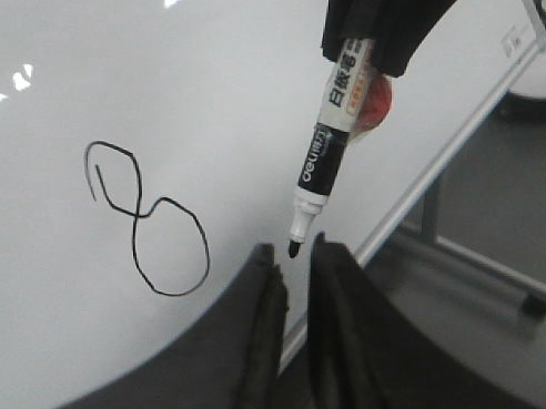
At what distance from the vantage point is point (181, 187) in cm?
41.3

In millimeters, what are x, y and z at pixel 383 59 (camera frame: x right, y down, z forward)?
(42, -55, 201)

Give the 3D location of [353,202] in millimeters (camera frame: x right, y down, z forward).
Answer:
(78, -2, 525)

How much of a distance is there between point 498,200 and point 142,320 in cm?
138.4

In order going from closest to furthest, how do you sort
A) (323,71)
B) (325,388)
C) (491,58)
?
(325,388) → (323,71) → (491,58)

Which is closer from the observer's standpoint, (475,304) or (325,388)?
(325,388)

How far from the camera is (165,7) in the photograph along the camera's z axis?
0.398 meters

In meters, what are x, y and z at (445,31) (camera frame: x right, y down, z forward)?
(0.198, -0.198, 0.603)

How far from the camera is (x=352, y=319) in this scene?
91mm

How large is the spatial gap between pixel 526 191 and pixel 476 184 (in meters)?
0.140

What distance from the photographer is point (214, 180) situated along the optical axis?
42.7cm

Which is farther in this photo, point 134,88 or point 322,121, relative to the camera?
point 134,88

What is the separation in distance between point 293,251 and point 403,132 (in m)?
0.362

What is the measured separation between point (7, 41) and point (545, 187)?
1.566m

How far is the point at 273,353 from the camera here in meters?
0.088

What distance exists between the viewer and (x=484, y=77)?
0.666 meters

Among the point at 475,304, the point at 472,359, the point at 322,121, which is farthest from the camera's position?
the point at 475,304

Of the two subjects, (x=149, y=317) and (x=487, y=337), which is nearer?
(x=149, y=317)

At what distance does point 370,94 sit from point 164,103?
8.93 inches

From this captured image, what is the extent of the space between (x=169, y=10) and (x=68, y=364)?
25.5cm

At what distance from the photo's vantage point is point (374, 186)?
543 millimetres

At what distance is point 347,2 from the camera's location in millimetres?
203

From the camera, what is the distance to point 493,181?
161.4 centimetres
